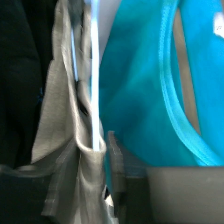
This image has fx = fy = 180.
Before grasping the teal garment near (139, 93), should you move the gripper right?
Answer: yes
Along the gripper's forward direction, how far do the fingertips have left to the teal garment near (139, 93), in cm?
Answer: 9.4 centimetres
